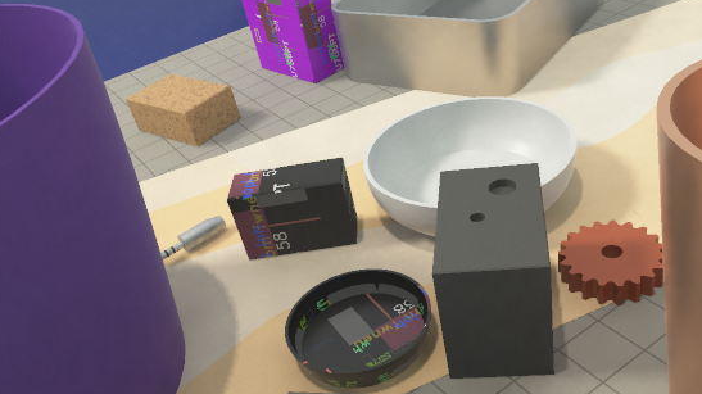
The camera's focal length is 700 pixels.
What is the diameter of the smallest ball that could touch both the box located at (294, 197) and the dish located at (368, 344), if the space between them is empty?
34 millimeters.
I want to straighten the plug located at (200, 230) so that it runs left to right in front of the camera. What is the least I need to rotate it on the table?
40 degrees.
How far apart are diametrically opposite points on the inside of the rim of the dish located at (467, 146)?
94 millimeters.
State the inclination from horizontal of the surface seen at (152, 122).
90 degrees.
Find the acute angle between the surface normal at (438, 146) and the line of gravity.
49 degrees.
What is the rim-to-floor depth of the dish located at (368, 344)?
10 millimeters.
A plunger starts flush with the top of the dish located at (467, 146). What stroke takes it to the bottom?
24 millimeters.
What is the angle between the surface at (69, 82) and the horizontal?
87 degrees.
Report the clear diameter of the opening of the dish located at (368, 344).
54 millimeters.
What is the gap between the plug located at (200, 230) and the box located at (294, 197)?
16 millimeters.
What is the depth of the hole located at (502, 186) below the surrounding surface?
3 millimeters.
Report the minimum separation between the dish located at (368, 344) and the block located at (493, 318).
6 millimeters.
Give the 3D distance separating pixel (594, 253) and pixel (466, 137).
117 millimeters.
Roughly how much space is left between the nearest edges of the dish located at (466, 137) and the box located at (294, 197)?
8 millimeters.
